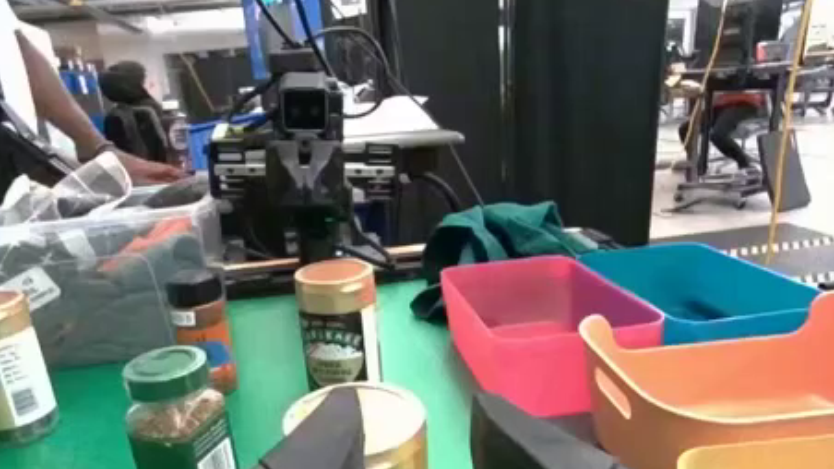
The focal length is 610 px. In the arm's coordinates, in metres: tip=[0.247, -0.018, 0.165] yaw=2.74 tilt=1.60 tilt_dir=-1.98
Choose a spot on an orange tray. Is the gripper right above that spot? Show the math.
Orange tray: at (831, 379)
Going straight down, the gripper lands: below the picture
Gap right in the picture: about 0.300 m
Gap up in the picture: about 0.275 m
Picture right, in the arm's axes = (cos(yaw), sin(yaw)) = (cos(2.74), sin(2.74)) = (-0.920, 0.391)
Picture up, in the arm's axes = (-sin(yaw), cos(yaw)) = (-0.391, -0.920)
Move = gap right * picture right + gap up * picture up = 0.300 * (-0.920, 0.391) + 0.275 * (-0.391, -0.920) = (-0.384, -0.136) m
New position = tip + move = (0.247, -0.018) + (-0.384, -0.136) = (-0.137, -0.154) m
Distance to move = sqrt((-0.384)^2 + (-0.136)^2) = 0.407 m
Lined up (within 0.02 m)? 0.407 >= 0.02, so no
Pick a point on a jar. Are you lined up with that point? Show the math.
Jar: at (176, 420)
Going straight down, the gripper lands: below the picture
Gap right in the picture: about -0.114 m
Gap up in the picture: about 0.182 m
Picture right, in the arm's axes = (cos(yaw), sin(yaw)) = (cos(2.74), sin(2.74)) = (-0.920, 0.391)
Picture up, in the arm's axes = (-sin(yaw), cos(yaw)) = (-0.391, -0.920)
Move = gap right * picture right + gap up * picture up = -0.114 * (-0.920, 0.391) + 0.182 * (-0.391, -0.920) = (0.034, -0.212) m
New position = tip + move = (0.247, -0.018) + (0.034, -0.212) = (0.281, -0.230) m
Distance to move = sqrt(0.034^2 + (-0.212)^2) = 0.215 m
Lined up (within 0.02 m)? 0.215 >= 0.02, so no
